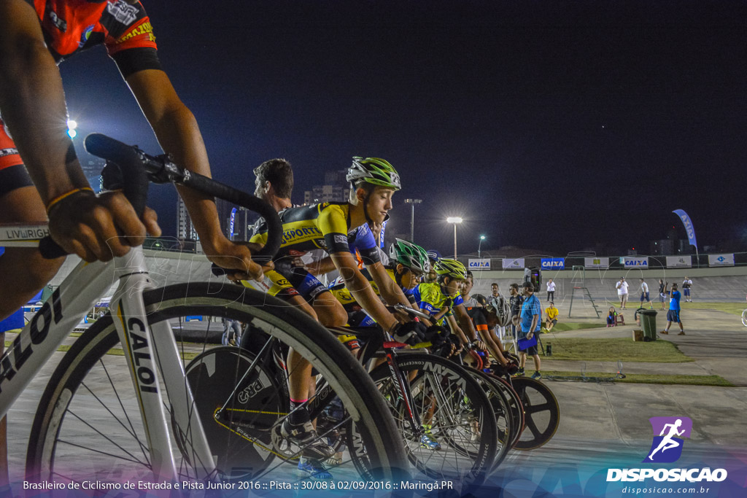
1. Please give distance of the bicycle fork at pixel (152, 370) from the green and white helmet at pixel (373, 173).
Roughly 1.66 m.
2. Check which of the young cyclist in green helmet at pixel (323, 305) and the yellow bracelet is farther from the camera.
The young cyclist in green helmet.
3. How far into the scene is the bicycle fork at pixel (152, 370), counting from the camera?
Roughly 1.01 m.
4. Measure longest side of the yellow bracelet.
Roughly 0.07 m.
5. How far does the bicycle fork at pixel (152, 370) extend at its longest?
Roughly 0.39 m.
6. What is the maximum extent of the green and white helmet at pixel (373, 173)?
Roughly 0.22 m.
